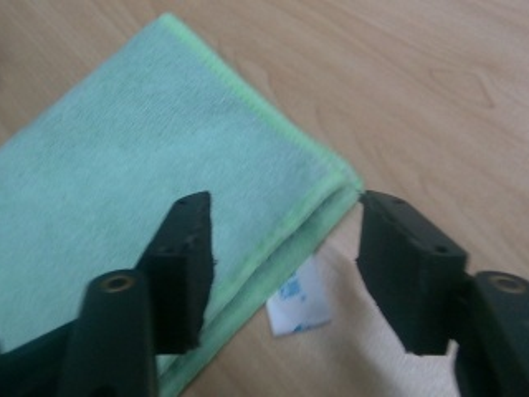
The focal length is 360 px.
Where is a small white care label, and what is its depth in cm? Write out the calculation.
Position in the image: (296, 306)
Endpoints: (267, 305), (322, 289)
Span in pixels = √((322 − 267)² + (305 − 289)²) = 57 px
Actual span ≈ 2.0 cm
Distance = focal length × actual span ÷ span in pixels = 360 × 2.0 ÷ 57 = 12.6 cm
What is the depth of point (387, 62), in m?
0.169
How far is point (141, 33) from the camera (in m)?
0.174
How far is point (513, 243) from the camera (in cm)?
12.8
